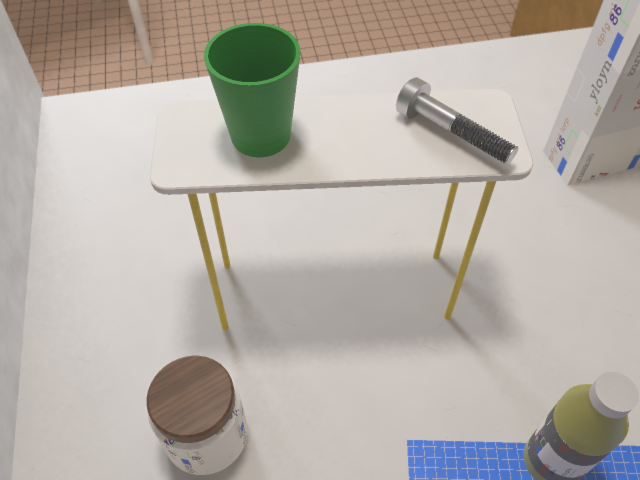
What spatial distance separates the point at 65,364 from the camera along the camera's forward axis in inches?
25.44

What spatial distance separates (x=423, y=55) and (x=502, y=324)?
0.431 meters

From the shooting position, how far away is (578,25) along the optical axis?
5.427ft

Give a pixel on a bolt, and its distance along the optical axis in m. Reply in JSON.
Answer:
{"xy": [451, 120], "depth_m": 0.486}

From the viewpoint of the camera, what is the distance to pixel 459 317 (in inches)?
26.64

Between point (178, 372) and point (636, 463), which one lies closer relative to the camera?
point (178, 372)

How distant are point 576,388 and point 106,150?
0.605 m

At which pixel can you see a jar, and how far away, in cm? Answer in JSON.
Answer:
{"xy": [197, 414], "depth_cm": 51.7}

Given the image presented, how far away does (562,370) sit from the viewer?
64.2 centimetres

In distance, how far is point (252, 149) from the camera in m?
0.484

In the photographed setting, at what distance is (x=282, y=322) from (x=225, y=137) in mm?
238

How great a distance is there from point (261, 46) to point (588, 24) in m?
1.396

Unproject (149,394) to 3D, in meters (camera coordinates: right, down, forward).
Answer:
(-0.138, 0.125, 0.527)

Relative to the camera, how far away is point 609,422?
471 mm

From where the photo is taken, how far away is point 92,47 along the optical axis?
2.018m

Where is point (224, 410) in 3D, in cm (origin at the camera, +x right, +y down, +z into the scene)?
(-7.6, 13.6, 51.9)

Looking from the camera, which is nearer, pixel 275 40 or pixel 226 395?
pixel 275 40

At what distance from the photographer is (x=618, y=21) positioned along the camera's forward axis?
627mm

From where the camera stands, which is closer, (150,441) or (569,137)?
(150,441)
